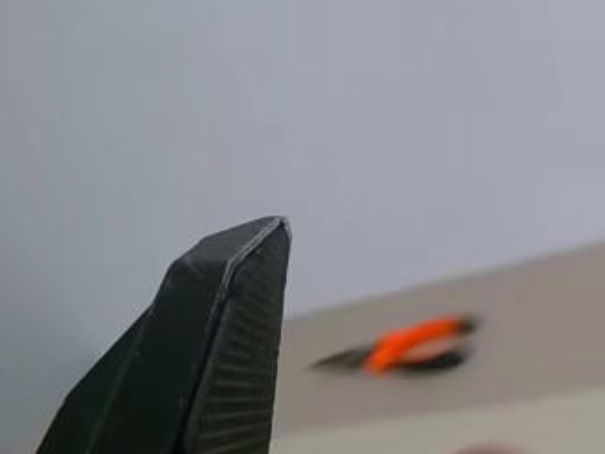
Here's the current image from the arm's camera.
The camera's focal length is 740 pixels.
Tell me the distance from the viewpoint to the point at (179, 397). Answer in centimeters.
6.3 centimeters
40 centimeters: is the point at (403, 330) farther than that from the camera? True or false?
True
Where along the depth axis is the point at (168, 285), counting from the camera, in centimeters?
7.5 centimeters
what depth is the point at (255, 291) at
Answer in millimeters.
81 millimeters
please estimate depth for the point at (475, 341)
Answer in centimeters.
56.9 centimeters
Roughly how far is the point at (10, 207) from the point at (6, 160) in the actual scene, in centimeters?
5.6 centimeters
